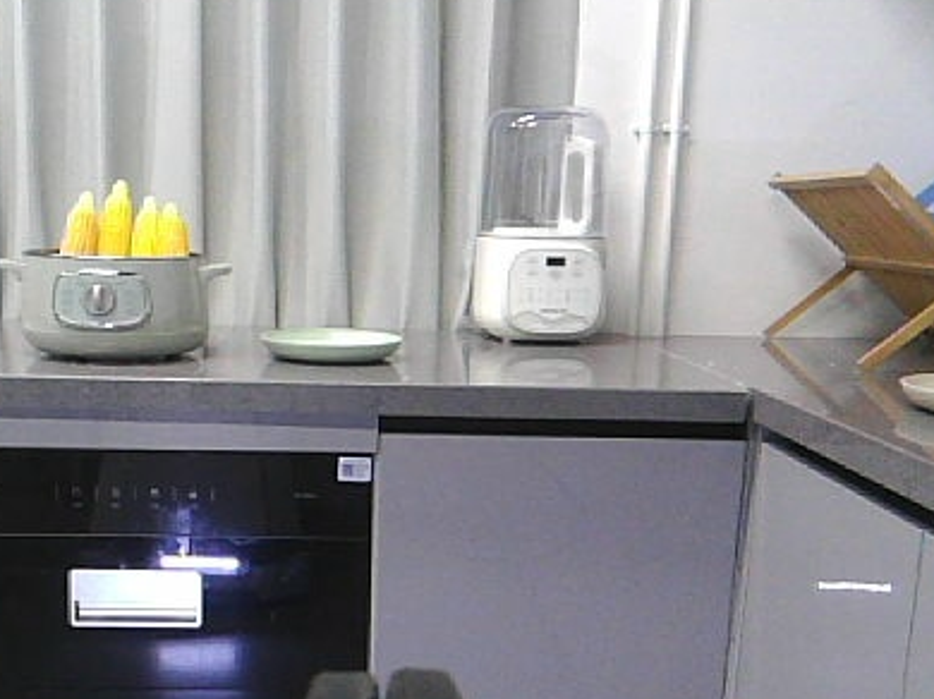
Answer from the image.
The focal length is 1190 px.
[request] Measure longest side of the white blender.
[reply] 0.36 m
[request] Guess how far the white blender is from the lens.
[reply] 1.84 m
